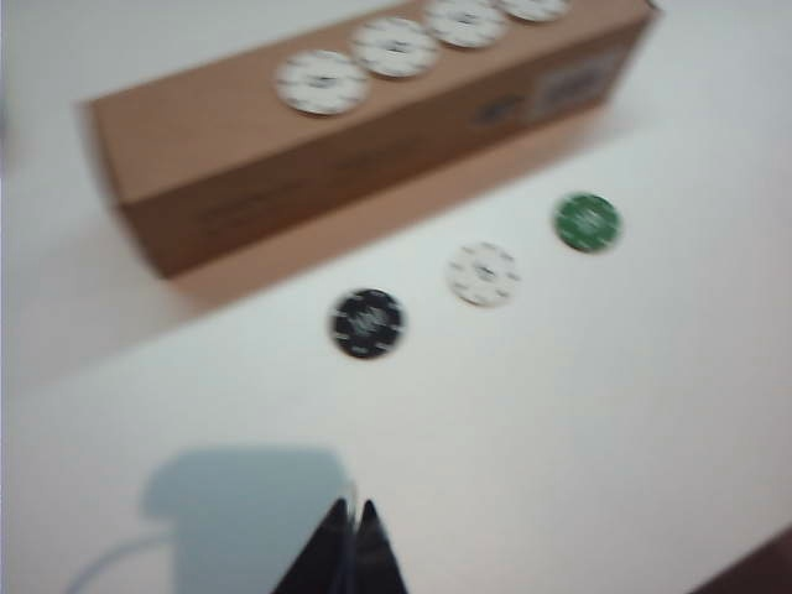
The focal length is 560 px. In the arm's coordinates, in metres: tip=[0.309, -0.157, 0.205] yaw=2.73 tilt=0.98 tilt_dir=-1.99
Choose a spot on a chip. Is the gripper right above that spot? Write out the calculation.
Chip: at (587, 223)
Going straight down, the gripper lands at: (374, 562)
Gap right in the image ≈ 0.114 m
Gap up in the image ≈ 0.181 m
Image right, in the arm's axes = (cos(yaw), sin(yaw)) = (cos(2.73), sin(2.73)) = (-0.916, 0.400)
Image up, in the arm's axes = (-sin(yaw), cos(yaw)) = (-0.400, -0.916)
Move = gap right · image right + gap up · image up = 0.114 · (-0.916, 0.400) + 0.181 · (-0.400, -0.916) = (-0.177, -0.120) m
Target = tip + move = (0.309, -0.157) + (-0.177, -0.120) = (0.132, -0.277) m
Distance to move = √((-0.177)² + (-0.120)²) = 0.214 m
Lined up (within 0.02 m)? 0.214 ≥ 0.02, so no
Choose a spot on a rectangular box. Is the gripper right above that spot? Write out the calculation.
Rectangular box: at (371, 137)
Going straight down, the gripper lands at: (374, 562)
Gap right in the image ≈ -0.010 m
Gap up in the image ≈ 0.187 m
Image right, in the arm's axes = (cos(yaw), sin(yaw)) = (cos(2.73), sin(2.73)) = (-0.916, 0.400)
Image up, in the arm's axes = (-sin(yaw), cos(yaw)) = (-0.400, -0.916)
Move = gap right · image right + gap up · image up = -0.010 · (-0.916, 0.400) + 0.187 · (-0.400, -0.916) = (-0.066, -0.175) m
Target = tip + move = (0.309, -0.157) + (-0.066, -0.175) = (0.243, -0.332) m
Distance to move = √((-0.066)² + (-0.175)²) = 0.187 m
Lined up (within 0.02 m)? 0.187 ≥ 0.02, so no
